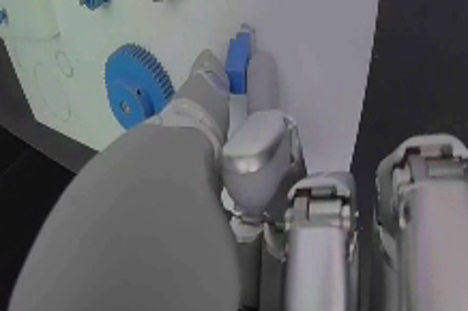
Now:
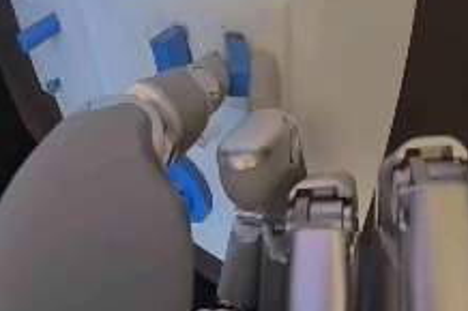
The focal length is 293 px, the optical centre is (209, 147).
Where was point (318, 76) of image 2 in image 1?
out of view
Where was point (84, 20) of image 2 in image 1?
out of view
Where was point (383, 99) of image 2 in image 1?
out of view
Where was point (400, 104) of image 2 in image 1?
out of view
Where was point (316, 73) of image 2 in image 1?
out of view
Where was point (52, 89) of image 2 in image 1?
out of view
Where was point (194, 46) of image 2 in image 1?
out of view
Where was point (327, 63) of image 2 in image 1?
out of view
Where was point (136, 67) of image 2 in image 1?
out of view
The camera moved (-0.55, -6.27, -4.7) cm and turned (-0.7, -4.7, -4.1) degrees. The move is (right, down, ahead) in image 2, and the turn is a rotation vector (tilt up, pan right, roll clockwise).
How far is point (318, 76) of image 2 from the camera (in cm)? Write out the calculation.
In image 1: out of view, so can't triangulate
Depth: about 13.3 cm
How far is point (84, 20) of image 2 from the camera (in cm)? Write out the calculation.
In image 1: out of view, so can't triangulate
Depth: about 22.4 cm
